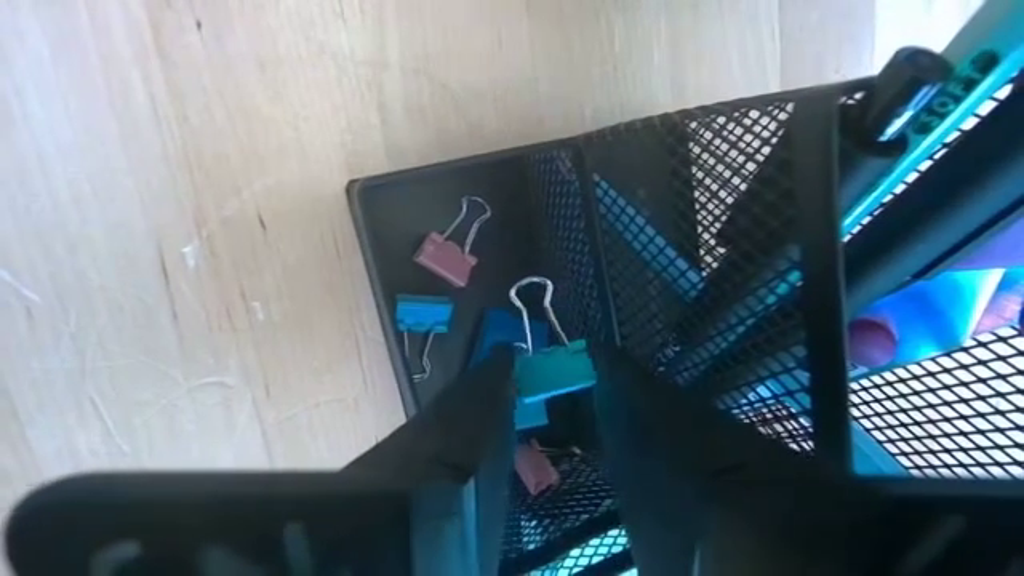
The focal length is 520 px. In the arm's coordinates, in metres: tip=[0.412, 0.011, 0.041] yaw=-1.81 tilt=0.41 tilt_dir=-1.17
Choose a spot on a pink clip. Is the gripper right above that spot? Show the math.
Pink clip: at (448, 253)
Spot straight below the gripper: (498, 333)
Gap right in the image ≈ -0.015 m
Gap up in the image ≈ 0.024 m
Image right, in the arm's axes = (cos(yaw), sin(yaw)) = (cos(-1.81), sin(-1.81)) = (-0.237, -0.972)
Image up, in the arm's axes = (-sin(yaw), cos(yaw)) = (0.972, -0.237)
Move = gap right × image right + gap up × image up = -0.015 × (-0.237, -0.972) + 0.024 × (0.972, -0.237) = (0.027, 0.009) m
New position = tip + move = (0.412, 0.011) + (0.027, 0.009) = (0.439, 0.020) m
Length of the move = √(0.027² + 0.009²) = 0.028 m
Lined up (within 0.02 m)? 0.028 ≥ 0.02, so no
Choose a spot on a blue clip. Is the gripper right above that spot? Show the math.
Blue clip: at (420, 314)
Spot straight below the gripper: (498, 333)
Gap right in the image ≈ -0.022 m
Gap up in the image ≈ 0.007 m
Image right, in the arm's axes = (cos(yaw), sin(yaw)) = (cos(-1.81), sin(-1.81)) = (-0.237, -0.972)
Image up, in the arm's axes = (-sin(yaw), cos(yaw)) = (0.972, -0.237)
Move = gap right × image right + gap up × image up = -0.022 × (-0.237, -0.972) + 0.007 × (0.972, -0.237) = (0.012, 0.020) m
New position = tip + move = (0.412, 0.011) + (0.012, 0.020) = (0.424, 0.031) m
Length of the move = √(0.012² + 0.020²) = 0.023 m
Lined up (within 0.02 m)? 0.023 ≥ 0.02, so no
